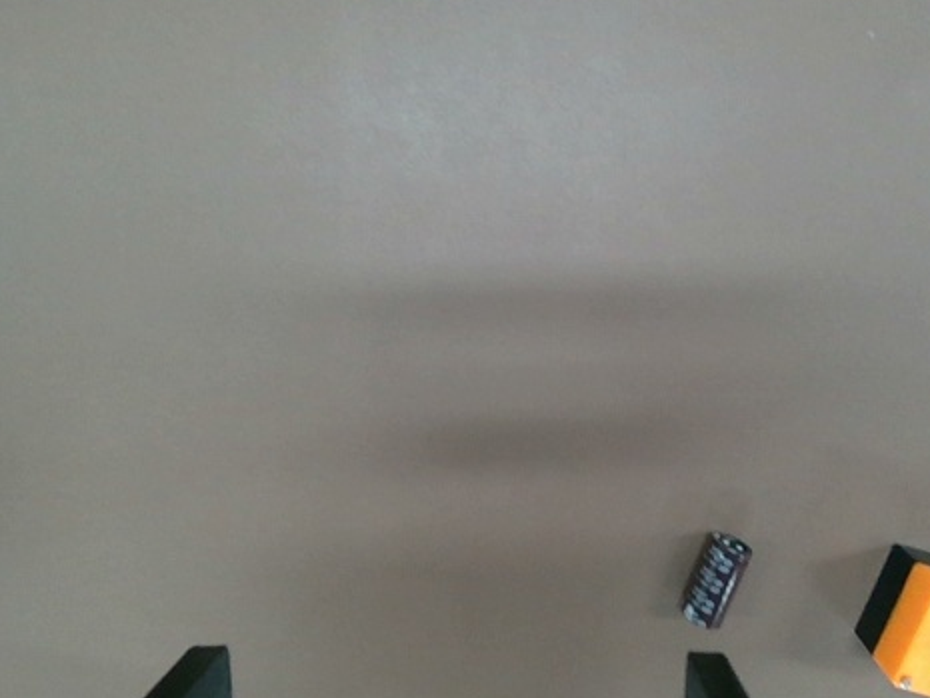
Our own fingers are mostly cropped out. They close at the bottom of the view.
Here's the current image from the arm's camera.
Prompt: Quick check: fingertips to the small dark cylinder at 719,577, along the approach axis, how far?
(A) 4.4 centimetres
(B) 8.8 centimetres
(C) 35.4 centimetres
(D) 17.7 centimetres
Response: (C) 35.4 centimetres

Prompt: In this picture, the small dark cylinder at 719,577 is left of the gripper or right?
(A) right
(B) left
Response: (A) right

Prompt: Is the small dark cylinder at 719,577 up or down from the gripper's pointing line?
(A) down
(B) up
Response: (A) down

